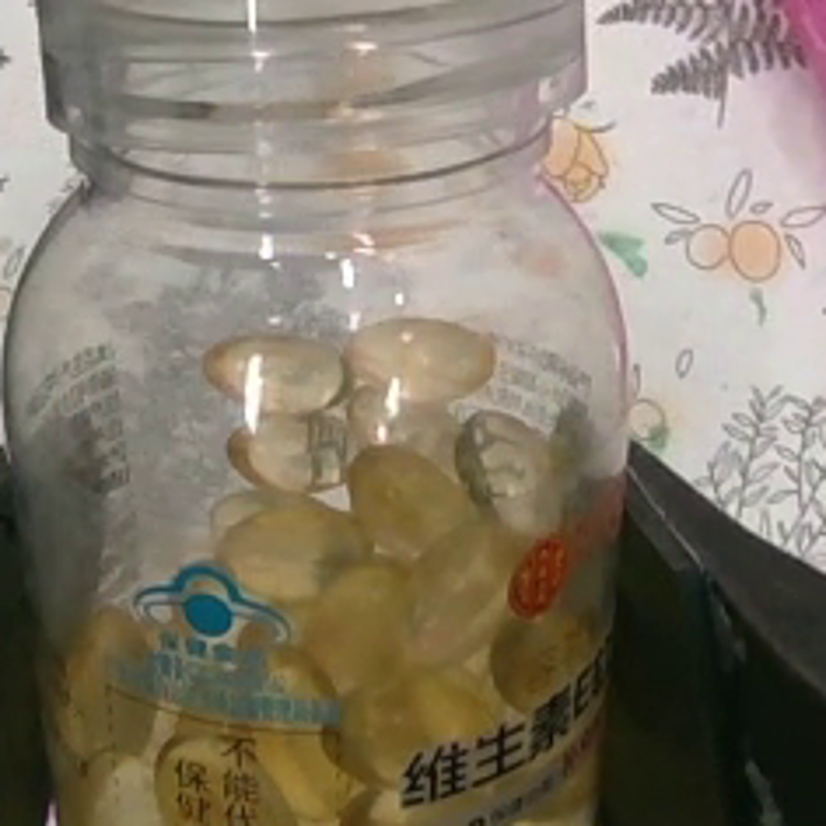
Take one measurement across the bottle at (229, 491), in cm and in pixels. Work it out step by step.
Real size ≈ 4.6 cm
Endpoints: (19, 491), (617, 491)
Apparent size = 617 - 19 = 598 px
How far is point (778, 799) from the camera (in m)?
0.076
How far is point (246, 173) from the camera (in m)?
0.091
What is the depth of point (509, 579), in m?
0.098
